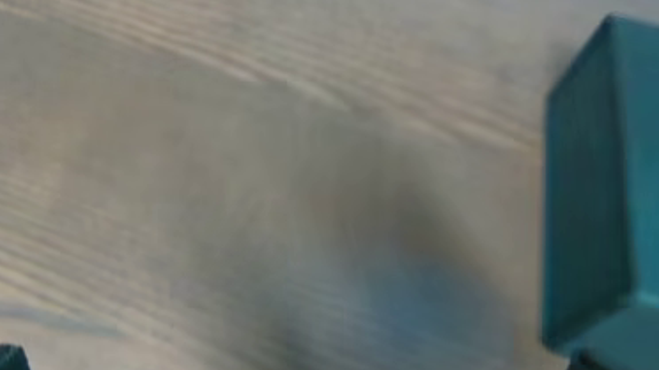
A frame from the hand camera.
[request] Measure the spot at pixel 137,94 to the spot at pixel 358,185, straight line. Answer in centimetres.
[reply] It comes to 15.2 centimeters.
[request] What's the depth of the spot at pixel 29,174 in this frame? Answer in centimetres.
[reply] 31.9 centimeters from the camera.
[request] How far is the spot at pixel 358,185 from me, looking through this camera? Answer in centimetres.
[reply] 35.2 centimeters.
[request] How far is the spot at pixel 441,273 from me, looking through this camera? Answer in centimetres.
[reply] About 33.1 centimeters.
